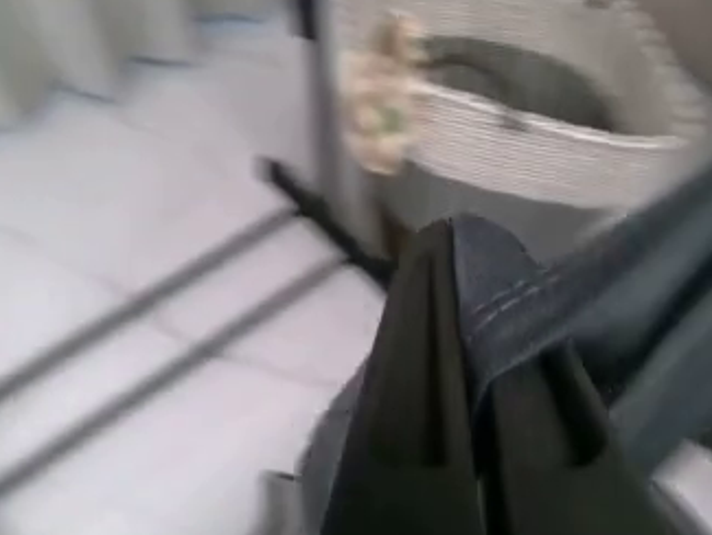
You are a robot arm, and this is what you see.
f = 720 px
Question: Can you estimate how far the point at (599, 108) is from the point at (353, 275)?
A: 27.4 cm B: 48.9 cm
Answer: B

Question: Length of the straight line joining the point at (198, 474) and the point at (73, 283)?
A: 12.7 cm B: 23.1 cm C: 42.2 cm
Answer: C

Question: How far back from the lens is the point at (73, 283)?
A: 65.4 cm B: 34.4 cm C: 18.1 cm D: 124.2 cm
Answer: D

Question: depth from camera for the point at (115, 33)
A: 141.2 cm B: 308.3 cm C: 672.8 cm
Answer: A

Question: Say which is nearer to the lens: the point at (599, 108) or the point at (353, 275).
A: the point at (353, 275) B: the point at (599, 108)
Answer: B

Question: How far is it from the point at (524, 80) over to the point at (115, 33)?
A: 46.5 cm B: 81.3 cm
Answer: B

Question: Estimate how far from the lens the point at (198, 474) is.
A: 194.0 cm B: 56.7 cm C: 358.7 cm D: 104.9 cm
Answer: D

